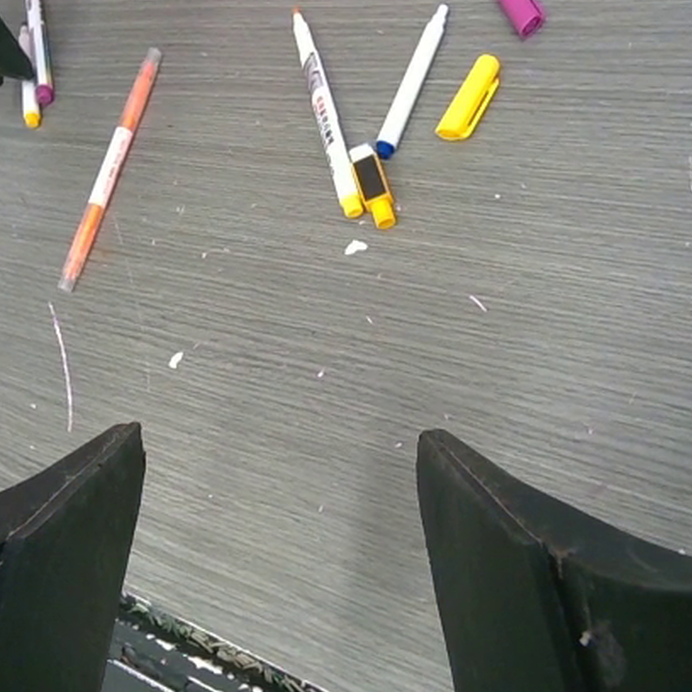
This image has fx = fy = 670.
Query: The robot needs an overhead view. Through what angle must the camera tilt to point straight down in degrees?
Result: about 23°
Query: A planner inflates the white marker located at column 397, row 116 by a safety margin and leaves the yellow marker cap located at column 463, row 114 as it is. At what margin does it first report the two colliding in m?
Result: about 0.017 meters
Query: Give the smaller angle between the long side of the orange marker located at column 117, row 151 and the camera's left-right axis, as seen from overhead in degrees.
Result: about 71°
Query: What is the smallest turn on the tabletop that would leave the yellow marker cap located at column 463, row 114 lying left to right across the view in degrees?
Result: about 57°
